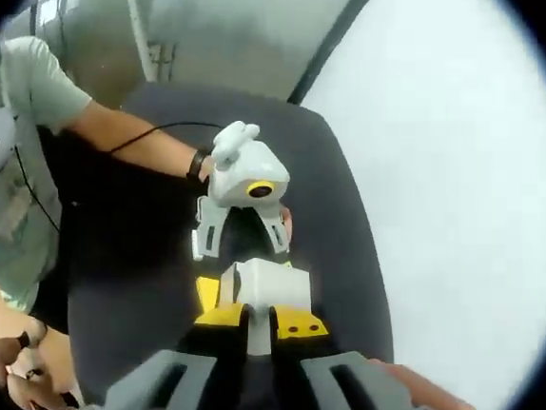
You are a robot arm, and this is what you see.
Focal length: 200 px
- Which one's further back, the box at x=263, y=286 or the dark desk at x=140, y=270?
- the dark desk
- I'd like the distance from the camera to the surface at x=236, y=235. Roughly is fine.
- ~0.35 m
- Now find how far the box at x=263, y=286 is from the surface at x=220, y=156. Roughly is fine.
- ~0.12 m
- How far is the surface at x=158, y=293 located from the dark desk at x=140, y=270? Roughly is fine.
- ~0.05 m
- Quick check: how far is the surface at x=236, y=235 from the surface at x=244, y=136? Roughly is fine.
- ~0.21 m
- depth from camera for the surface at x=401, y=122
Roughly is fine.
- ~0.42 m
